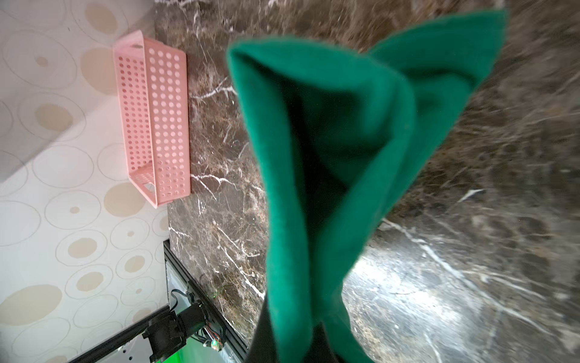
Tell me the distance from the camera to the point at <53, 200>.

Measured from the camera, the point at <53, 200> is 50.6cm away.

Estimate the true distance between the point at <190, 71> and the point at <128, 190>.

distance from the point at <190, 71> to the point at <128, 190> is roughly 41.7cm

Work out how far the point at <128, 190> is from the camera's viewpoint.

The z-distance from the camera to the point at <128, 190> is 62.3cm.

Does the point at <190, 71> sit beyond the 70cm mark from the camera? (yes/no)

no

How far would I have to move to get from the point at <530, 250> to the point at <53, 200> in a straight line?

Between the point at <530, 250> and the point at <53, 200>, the distance is 84.7cm.

